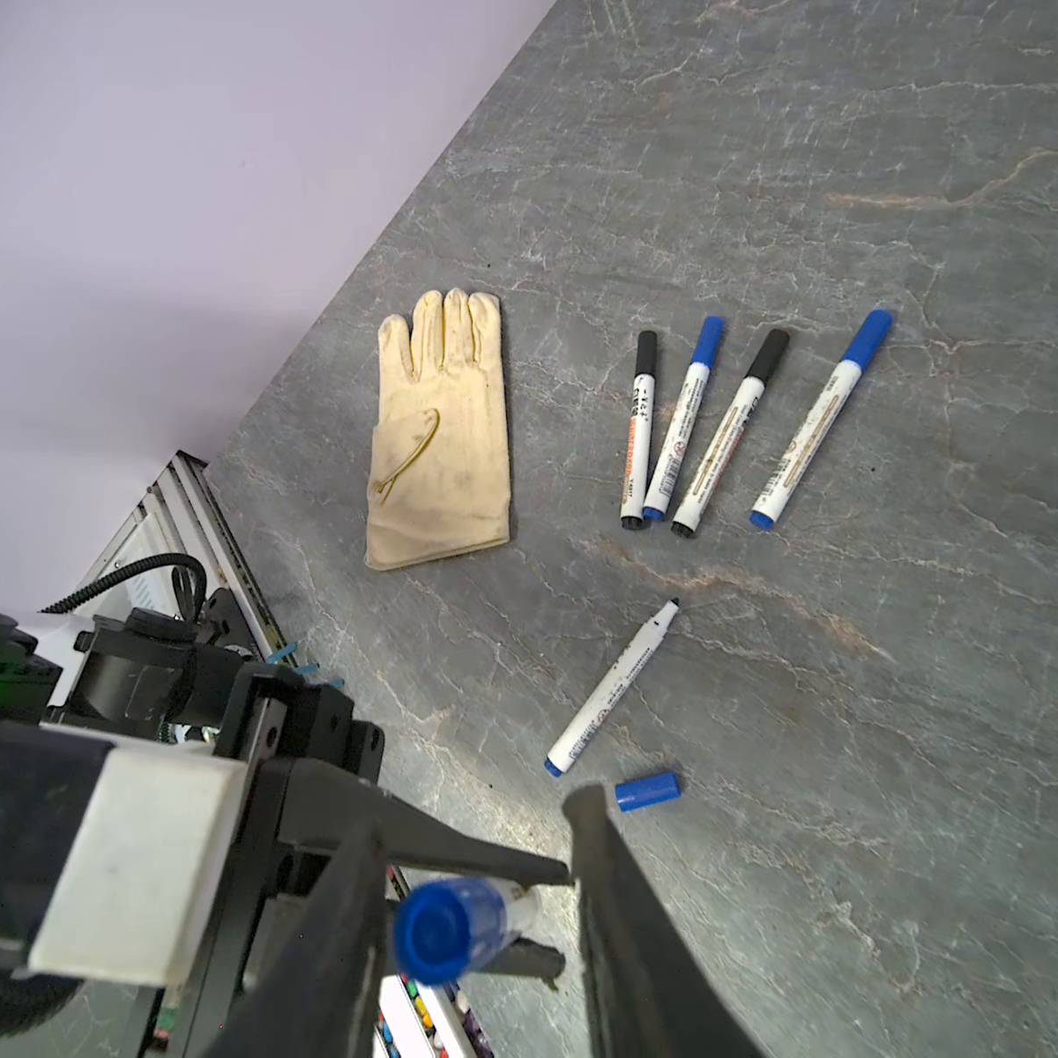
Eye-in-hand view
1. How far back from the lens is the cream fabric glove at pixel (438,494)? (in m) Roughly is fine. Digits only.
0.48
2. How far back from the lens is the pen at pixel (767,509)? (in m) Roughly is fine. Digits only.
0.34
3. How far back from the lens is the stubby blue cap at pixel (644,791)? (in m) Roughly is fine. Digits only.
0.33
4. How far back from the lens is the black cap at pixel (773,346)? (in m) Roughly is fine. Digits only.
0.37
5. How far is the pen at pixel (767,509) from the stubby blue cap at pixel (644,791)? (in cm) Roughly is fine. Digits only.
16
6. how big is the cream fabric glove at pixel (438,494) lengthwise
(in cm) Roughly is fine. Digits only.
23
